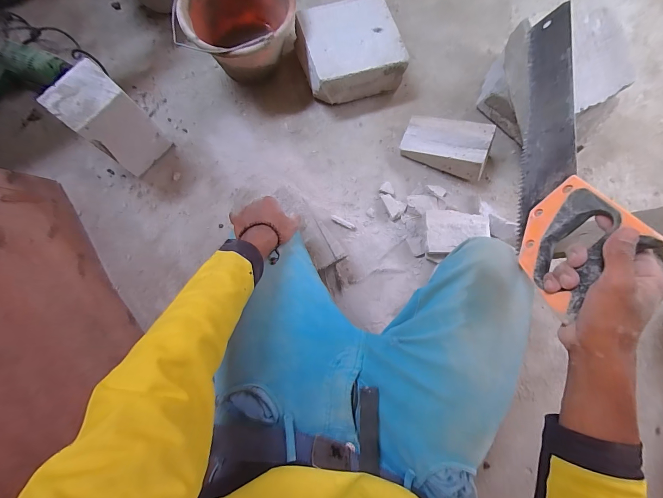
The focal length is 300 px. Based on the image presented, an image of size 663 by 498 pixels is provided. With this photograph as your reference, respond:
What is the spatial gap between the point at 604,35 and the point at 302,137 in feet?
2.185

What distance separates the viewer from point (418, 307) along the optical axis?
1.383ft

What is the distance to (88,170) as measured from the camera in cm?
75.1

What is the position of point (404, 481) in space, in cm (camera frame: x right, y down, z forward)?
(9.2, 29.5, 38.3)

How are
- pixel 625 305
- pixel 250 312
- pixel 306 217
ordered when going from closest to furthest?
pixel 625 305 → pixel 250 312 → pixel 306 217

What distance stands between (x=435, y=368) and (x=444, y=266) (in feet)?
0.458

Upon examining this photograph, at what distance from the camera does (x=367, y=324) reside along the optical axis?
707 mm

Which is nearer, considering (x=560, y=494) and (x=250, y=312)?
(x=560, y=494)

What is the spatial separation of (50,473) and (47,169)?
83.3cm

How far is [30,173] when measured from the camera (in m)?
0.707

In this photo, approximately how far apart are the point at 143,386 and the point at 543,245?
428 millimetres

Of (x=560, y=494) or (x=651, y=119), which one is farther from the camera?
(x=651, y=119)

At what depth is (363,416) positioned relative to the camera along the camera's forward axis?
0.396 meters

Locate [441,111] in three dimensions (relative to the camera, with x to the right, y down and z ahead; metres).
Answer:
(0.290, -0.362, 0.802)

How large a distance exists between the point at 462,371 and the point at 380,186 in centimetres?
49.1

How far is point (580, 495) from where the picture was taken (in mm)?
271

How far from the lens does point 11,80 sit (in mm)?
771

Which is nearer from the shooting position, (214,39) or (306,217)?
(306,217)

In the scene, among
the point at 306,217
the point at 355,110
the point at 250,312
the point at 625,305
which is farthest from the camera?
the point at 355,110

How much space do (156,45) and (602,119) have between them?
112.2 cm

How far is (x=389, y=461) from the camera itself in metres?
0.393

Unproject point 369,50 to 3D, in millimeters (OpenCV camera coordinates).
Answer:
(90, -464, 716)

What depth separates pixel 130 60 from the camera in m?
0.795
